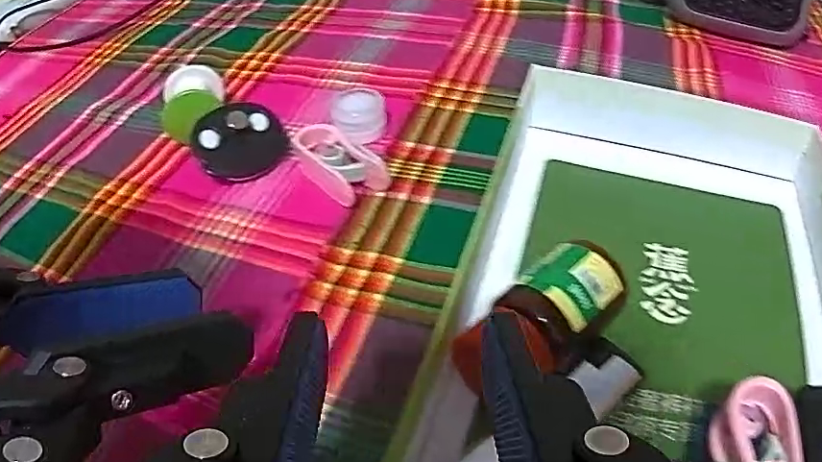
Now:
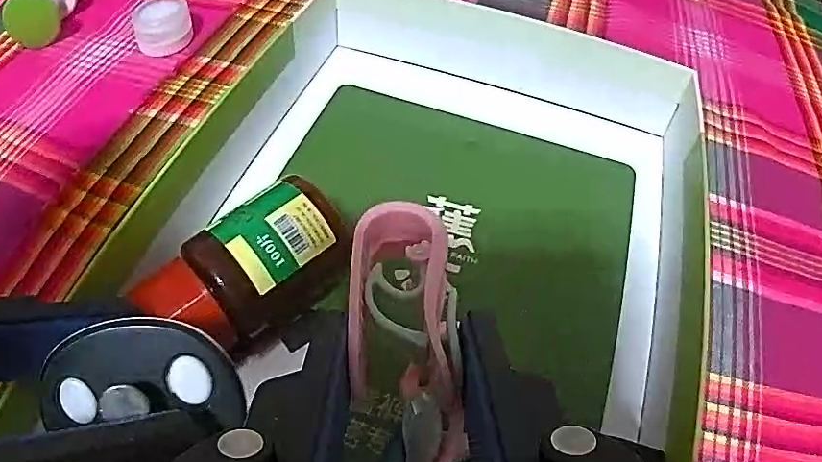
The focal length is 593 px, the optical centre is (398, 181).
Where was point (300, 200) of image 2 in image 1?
[591, 256]
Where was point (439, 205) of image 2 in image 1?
[656, 250]
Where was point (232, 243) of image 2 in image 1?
[550, 292]
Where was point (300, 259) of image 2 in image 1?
[600, 303]
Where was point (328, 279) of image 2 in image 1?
[613, 314]
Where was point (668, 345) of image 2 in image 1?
out of view
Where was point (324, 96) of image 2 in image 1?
[538, 169]
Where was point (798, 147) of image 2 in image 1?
out of view
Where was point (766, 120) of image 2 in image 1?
out of view
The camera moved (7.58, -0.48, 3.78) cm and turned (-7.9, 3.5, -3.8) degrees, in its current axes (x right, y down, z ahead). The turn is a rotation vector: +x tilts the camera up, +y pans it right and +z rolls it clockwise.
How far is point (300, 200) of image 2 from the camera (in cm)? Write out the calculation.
Same point in image 1: (591, 256)
Lens distortion: too large to triangulate
Depth ≈ 15.1 cm
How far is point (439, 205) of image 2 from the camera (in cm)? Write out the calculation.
Same point in image 1: (656, 250)
Lens distortion: too large to triangulate
Depth ≈ 19.3 cm
